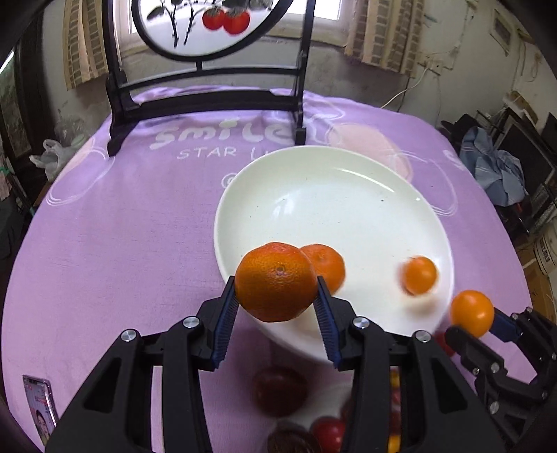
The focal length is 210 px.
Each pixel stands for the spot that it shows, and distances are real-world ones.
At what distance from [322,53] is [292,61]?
13.7cm

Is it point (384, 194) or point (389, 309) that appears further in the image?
point (384, 194)

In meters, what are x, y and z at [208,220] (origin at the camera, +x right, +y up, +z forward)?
(-0.070, 0.010, 0.219)

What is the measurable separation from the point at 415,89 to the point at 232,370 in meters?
1.270

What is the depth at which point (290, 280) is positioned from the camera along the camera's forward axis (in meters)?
0.097

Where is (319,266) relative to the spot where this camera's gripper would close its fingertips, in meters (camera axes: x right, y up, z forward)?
(0.033, 0.008, 0.022)

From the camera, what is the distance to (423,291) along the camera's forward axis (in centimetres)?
15.6

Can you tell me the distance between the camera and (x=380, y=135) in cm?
34.1

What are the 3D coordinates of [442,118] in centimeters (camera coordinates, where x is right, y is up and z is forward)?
(99.3, 65.3, 84.5)

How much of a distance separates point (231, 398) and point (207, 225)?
0.541 feet

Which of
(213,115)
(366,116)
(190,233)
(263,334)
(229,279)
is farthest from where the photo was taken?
(366,116)

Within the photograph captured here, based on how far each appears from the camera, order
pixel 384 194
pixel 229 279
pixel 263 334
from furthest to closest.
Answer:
pixel 384 194, pixel 263 334, pixel 229 279

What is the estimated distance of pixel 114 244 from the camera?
18.8 cm

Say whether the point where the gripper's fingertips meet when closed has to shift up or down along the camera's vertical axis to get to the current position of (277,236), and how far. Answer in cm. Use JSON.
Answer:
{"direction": "up", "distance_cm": 2.8}

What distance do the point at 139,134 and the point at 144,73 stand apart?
73.6 cm

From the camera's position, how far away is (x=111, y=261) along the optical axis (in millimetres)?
177

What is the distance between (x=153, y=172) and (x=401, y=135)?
46.3 centimetres

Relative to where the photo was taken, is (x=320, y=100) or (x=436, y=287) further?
(x=320, y=100)

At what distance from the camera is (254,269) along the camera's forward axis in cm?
10.0

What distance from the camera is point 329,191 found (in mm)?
253

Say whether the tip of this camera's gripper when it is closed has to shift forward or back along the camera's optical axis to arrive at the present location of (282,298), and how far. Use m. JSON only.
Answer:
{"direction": "back", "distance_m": 0.035}

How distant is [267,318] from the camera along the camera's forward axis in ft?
0.331

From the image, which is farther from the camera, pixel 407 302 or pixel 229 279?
pixel 407 302

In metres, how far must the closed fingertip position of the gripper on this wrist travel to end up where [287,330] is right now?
0.040

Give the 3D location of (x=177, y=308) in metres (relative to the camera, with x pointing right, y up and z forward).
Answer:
(-0.085, -0.069, 0.164)

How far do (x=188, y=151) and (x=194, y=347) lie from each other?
28.1cm

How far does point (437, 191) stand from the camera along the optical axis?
27.8 cm
